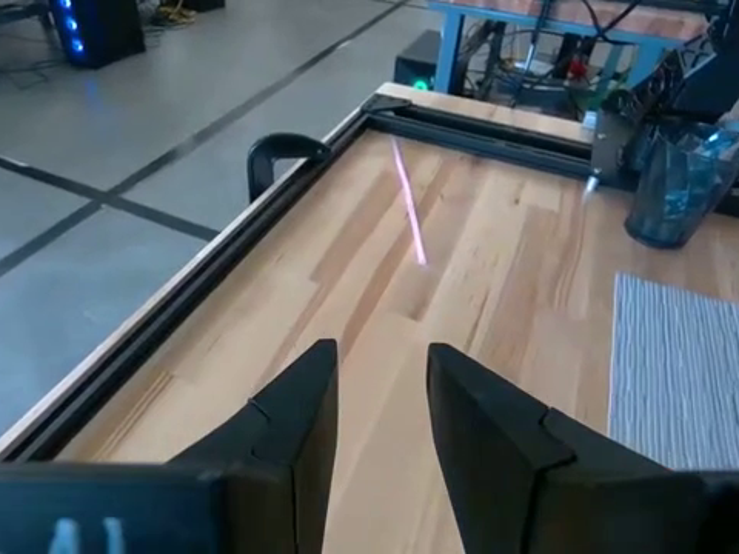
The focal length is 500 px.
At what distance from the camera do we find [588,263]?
20.68 inches

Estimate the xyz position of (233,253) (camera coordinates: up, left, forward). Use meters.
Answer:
(0.023, 0.132, 0.477)

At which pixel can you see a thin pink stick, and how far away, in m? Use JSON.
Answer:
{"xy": [410, 208], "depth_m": 0.578}

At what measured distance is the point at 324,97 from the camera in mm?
2959

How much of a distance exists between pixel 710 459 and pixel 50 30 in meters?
4.163

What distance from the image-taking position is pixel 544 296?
483 millimetres

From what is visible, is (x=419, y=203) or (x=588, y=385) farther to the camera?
(x=419, y=203)

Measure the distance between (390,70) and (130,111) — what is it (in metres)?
1.685

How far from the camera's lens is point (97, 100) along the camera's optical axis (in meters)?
2.743

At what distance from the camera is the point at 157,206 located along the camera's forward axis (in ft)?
6.606

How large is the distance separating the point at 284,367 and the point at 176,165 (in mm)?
2147

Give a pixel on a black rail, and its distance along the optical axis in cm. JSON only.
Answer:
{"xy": [216, 265], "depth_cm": 45.8}

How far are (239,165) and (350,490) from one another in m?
2.171

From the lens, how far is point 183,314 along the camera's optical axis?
42.1 cm

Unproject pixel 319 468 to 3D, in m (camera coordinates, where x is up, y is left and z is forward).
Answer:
(-0.029, 0.008, 0.074)

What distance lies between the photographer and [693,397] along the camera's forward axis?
0.405m

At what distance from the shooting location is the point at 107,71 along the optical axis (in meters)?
3.067

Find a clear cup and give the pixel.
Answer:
(675,185)

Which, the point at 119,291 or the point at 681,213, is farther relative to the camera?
the point at 119,291
